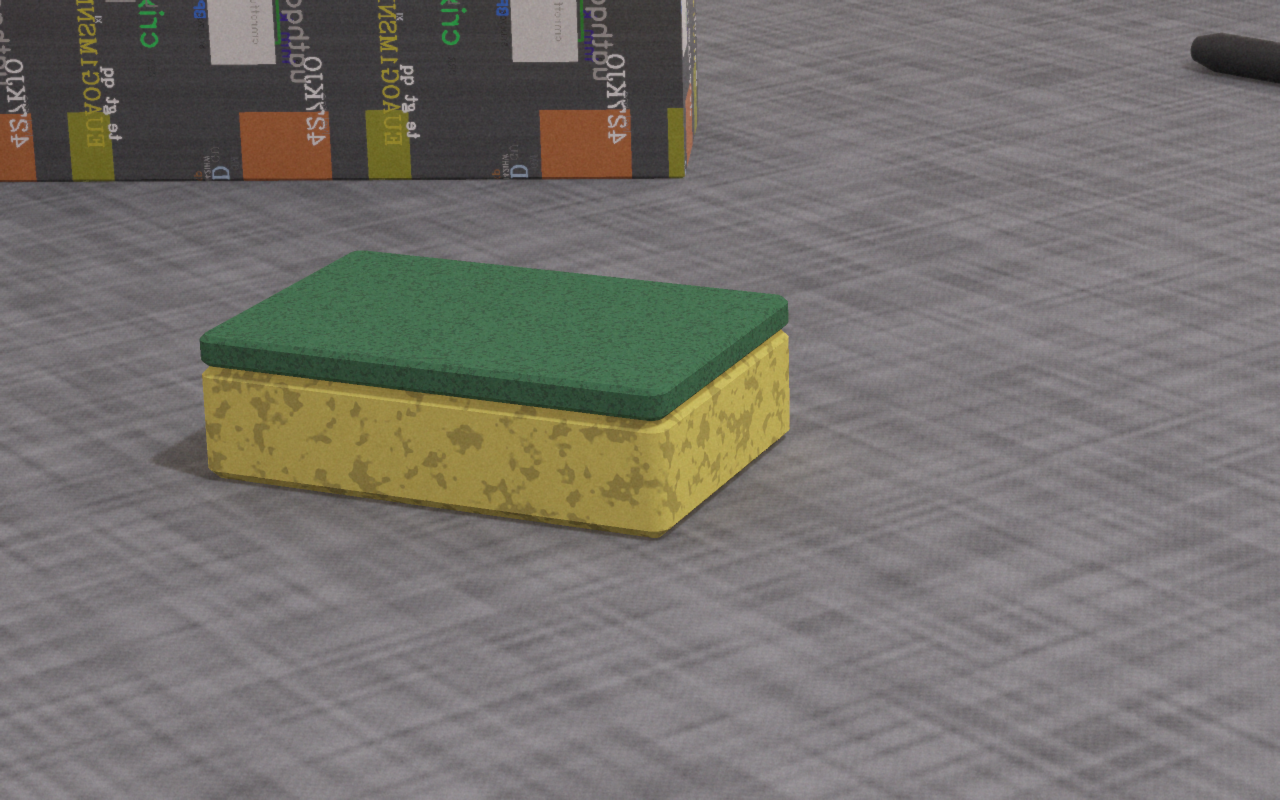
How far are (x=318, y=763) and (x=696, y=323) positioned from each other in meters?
0.15

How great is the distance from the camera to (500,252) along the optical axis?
80.4cm

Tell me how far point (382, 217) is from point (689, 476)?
0.22 metres

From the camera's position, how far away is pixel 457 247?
808 mm

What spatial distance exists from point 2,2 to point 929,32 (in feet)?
0.93

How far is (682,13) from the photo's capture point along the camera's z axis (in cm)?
85.1

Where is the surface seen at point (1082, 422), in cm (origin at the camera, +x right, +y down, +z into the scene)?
(8.7, 0.4, 68.1)

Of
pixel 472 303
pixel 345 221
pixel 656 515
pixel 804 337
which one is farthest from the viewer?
pixel 345 221

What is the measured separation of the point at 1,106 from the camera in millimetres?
867

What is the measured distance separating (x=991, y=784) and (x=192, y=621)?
5.85 inches

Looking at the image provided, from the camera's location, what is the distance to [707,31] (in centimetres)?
101.6

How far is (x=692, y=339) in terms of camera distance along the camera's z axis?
25.34 inches

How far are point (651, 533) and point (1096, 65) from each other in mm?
378

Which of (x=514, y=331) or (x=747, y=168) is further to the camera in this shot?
(x=747, y=168)

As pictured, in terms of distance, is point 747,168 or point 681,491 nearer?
point 681,491

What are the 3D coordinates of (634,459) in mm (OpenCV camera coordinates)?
(-1, 11, 621)

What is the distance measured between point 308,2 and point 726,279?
144 mm

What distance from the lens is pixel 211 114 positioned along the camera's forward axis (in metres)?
0.86

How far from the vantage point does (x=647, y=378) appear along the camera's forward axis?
2.043 ft

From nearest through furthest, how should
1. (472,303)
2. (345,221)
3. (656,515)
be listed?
(656,515)
(472,303)
(345,221)

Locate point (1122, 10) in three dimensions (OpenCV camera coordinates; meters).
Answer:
(0.143, -0.115, 1.028)

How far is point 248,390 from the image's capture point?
0.65 meters
